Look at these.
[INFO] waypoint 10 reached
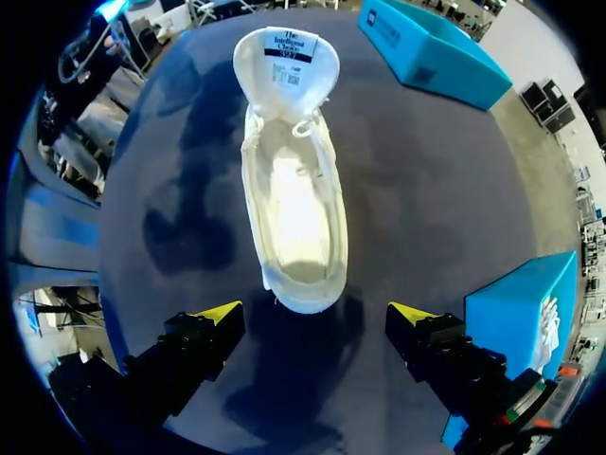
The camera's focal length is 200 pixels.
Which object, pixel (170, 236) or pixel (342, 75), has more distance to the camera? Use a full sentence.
Looking at pixel (170, 236) and pixel (342, 75), the one further back is pixel (342, 75).
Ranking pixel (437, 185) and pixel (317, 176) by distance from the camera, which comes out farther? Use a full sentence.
In terms of distance to the camera, between pixel (437, 185) and pixel (317, 176) the larger belongs to pixel (437, 185).
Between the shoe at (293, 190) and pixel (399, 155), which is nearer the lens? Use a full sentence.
When pixel (399, 155) and the shoe at (293, 190) are compared by distance to the camera, the closer is the shoe at (293, 190).
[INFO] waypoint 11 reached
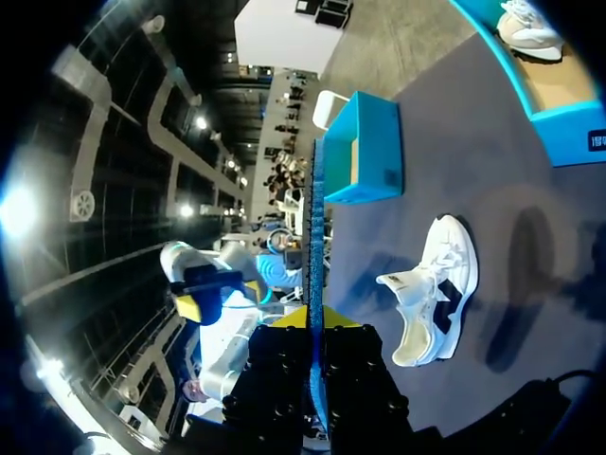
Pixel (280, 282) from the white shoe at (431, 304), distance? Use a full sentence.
Going straight from pixel (280, 282) to the white shoe at (431, 304) covers 332.3 cm.
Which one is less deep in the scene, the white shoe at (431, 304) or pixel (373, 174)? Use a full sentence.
When the white shoe at (431, 304) and pixel (373, 174) are compared by distance to the camera, the closer is the white shoe at (431, 304).
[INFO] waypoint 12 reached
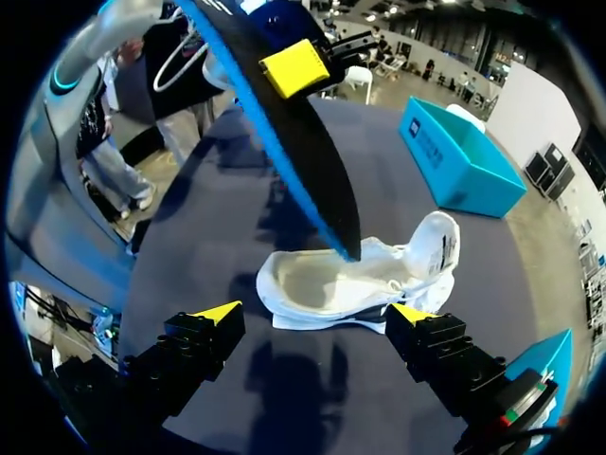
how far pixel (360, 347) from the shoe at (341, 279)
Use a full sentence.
Measured in 3D, the distance from pixel (360, 347) to the shoe at (341, 279) is 10.5 cm.
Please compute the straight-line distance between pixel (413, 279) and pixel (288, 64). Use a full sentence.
Pixel (413, 279) and pixel (288, 64) are 22.0 cm apart.
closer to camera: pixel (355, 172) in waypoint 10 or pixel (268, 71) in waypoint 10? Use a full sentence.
In the depth comparison of pixel (355, 172) in waypoint 10 and pixel (268, 71) in waypoint 10, the closer one is pixel (268, 71) in waypoint 10.
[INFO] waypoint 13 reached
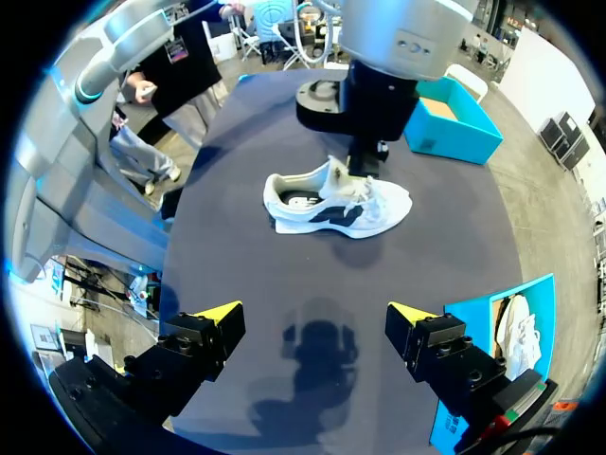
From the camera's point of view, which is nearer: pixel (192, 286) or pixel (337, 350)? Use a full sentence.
Between pixel (192, 286) and pixel (337, 350), the one more in the foreground is pixel (337, 350).
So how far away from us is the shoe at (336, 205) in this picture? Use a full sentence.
From the look of it, the shoe at (336, 205) is 33.1 cm from the camera.
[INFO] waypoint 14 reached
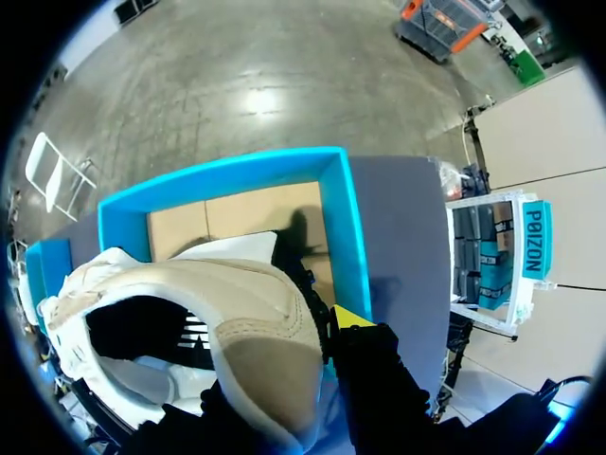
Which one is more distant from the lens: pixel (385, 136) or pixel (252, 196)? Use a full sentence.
Seen from the camera, of pixel (385, 136) and pixel (252, 196) the further one is pixel (385, 136).
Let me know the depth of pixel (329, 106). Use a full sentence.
The camera is separated from pixel (329, 106) by 120.0 cm.
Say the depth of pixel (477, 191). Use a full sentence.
In camera coordinates, pixel (477, 191) has a depth of 104.8 cm.
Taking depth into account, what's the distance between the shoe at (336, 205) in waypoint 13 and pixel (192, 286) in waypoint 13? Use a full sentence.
In the real scene, the shoe at (336, 205) in waypoint 13 and pixel (192, 286) in waypoint 13 are separated by 35.0 cm, point to point.
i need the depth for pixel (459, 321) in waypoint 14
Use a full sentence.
From where the picture was taken, pixel (459, 321) in waypoint 14 is about 116.1 cm away.
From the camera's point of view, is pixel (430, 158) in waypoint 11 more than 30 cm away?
yes
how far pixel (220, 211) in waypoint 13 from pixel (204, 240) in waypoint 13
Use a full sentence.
The segment joining pixel (220, 211) in waypoint 13 and pixel (204, 240) in waypoint 13 has a length of 7.8 cm.
